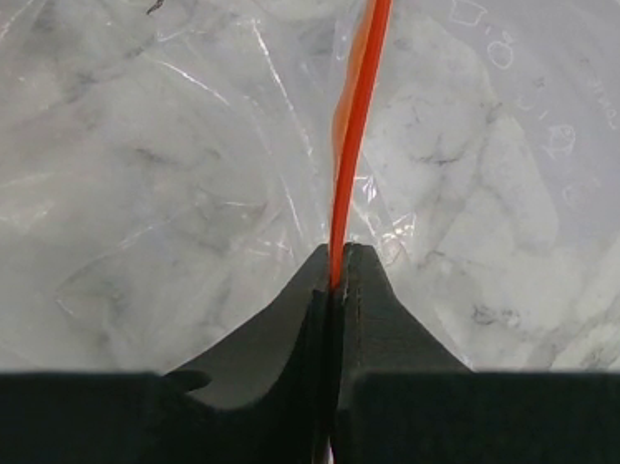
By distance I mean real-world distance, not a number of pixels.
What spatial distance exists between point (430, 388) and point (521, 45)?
30.5 centimetres

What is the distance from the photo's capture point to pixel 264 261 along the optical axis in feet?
0.746

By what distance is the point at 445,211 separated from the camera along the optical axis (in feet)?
0.889

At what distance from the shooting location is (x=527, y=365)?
28.9cm

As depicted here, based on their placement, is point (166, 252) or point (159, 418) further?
point (166, 252)

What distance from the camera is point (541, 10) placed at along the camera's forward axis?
0.314 metres

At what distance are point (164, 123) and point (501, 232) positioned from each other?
15.6 centimetres

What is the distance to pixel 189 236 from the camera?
21.5cm

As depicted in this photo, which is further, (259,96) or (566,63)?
(566,63)

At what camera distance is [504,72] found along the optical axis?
0.974ft

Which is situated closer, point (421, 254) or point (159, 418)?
point (159, 418)

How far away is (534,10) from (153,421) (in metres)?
0.326

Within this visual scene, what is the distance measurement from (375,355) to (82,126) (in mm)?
146

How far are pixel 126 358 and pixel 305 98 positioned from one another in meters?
0.108

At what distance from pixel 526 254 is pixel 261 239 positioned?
0.135 m

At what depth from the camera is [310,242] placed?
9.33 inches

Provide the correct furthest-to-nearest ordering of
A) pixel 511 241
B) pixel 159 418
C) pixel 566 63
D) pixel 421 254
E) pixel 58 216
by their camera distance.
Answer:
pixel 566 63 > pixel 511 241 > pixel 421 254 > pixel 58 216 > pixel 159 418

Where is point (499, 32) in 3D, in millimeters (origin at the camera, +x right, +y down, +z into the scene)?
(91, -95, 297)

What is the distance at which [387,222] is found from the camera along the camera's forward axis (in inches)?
10.04

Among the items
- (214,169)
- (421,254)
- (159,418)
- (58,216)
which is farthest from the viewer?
(421,254)

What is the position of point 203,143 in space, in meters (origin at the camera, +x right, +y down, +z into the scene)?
(-0.035, -0.030, 0.219)

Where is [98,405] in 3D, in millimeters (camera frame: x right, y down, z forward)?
(-10, 9, 34)

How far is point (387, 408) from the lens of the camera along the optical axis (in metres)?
0.033
